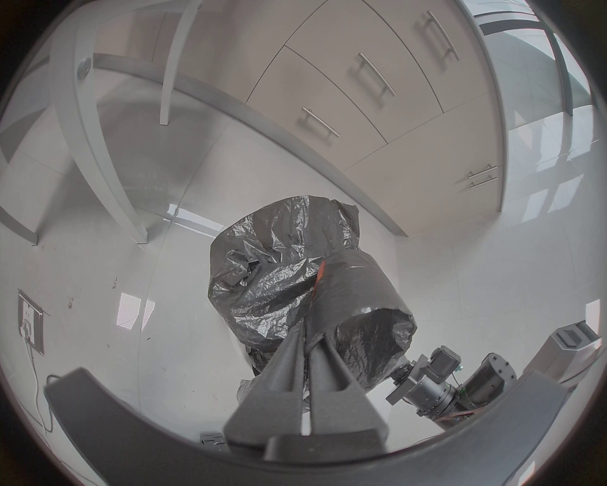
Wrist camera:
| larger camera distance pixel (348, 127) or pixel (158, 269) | pixel (348, 127) |
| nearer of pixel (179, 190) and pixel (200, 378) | pixel (200, 378) |
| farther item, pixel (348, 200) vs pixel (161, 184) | pixel (348, 200) |
